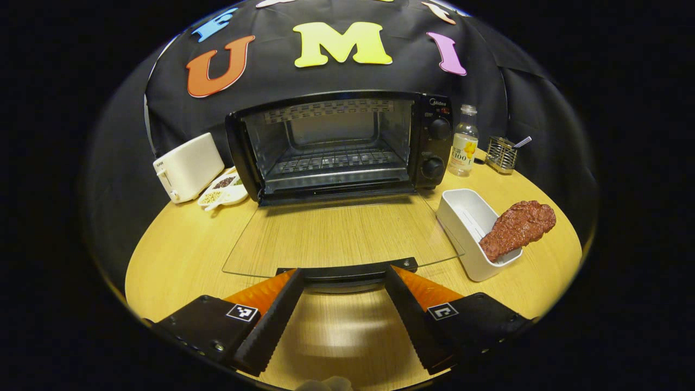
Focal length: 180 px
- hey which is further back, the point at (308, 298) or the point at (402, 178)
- the point at (402, 178)
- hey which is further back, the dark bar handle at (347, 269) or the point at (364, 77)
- the point at (364, 77)
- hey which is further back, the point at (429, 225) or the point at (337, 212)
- the point at (337, 212)
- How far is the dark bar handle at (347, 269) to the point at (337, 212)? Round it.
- 14 cm
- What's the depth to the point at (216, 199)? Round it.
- 30 cm
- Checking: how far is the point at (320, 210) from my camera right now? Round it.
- 28 cm
